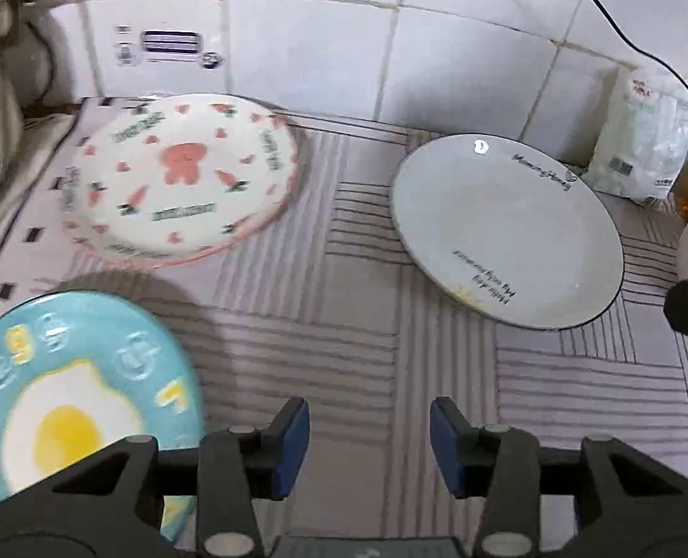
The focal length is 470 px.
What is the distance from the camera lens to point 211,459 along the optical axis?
0.277 ft

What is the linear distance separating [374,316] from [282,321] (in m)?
0.063

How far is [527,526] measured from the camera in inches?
2.39

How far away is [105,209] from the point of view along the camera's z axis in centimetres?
35.0

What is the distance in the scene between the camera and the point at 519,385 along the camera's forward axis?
30.8 cm

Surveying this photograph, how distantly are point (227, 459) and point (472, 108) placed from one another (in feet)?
1.402

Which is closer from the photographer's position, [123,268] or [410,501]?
[410,501]

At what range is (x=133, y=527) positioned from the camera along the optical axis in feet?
0.196

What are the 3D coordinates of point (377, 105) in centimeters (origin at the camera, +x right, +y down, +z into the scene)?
(3.1, -16.7, 43.7)

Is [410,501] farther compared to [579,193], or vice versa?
[579,193]

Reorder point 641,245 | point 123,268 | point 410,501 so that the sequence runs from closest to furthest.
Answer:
point 410,501 → point 123,268 → point 641,245

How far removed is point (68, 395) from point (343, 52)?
350 mm

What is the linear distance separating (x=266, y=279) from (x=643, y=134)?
0.353 meters

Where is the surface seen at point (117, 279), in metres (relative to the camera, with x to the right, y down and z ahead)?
(-0.165, -0.001, 0.321)

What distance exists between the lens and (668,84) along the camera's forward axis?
33.4 centimetres

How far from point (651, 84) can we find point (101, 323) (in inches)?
18.94

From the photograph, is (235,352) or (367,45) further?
(367,45)

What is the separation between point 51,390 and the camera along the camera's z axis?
263 millimetres

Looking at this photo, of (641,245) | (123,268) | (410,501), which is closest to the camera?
(410,501)

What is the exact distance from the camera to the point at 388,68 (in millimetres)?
403

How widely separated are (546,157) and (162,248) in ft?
1.067

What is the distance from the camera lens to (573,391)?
1.018 ft

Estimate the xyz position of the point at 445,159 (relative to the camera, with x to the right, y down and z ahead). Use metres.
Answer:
(0.083, -0.099, 0.381)
